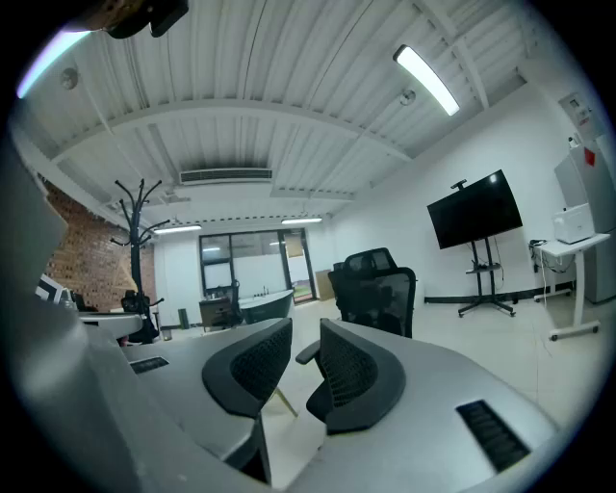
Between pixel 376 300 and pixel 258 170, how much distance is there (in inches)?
99.39

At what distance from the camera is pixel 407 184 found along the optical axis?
2.70 metres

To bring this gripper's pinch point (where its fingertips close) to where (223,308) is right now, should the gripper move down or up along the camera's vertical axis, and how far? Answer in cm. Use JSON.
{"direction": "down", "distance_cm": 162.1}

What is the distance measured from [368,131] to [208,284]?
600.7cm

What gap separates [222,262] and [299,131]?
182.50 inches

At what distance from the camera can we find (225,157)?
2.14 metres

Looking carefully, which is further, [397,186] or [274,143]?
[397,186]

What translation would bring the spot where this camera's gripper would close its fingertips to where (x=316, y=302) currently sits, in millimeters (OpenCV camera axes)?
(509, 2134, 5059)

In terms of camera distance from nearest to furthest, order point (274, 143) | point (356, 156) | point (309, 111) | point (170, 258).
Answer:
point (309, 111) < point (274, 143) < point (356, 156) < point (170, 258)

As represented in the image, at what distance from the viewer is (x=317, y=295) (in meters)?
5.60

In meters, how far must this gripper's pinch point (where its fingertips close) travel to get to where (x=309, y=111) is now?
2.36

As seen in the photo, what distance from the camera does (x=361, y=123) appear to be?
73.05 inches

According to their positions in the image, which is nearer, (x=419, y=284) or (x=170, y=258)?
(x=419, y=284)

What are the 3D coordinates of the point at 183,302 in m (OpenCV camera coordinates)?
(-3.854, 1.894, 3.704)

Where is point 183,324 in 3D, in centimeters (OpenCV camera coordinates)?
(-377.4, 252.6, 345.4)

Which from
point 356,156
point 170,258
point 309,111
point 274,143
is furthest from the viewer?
point 170,258

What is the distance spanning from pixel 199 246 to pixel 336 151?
507.9 centimetres

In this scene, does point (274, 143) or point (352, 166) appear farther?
point (352, 166)

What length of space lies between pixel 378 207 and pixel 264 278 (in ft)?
14.50

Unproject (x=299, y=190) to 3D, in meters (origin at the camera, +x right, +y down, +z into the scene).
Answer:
(-0.078, -1.451, 3.736)

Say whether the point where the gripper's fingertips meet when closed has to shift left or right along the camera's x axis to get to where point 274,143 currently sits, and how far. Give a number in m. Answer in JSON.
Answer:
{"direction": "left", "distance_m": 0.459}

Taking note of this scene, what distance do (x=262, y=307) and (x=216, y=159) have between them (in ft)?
10.91

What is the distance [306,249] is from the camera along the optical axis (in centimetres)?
599.0

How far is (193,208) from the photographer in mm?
3370

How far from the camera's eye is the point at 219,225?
4.66 metres

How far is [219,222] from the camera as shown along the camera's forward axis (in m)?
4.68

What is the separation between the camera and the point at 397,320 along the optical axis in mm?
776
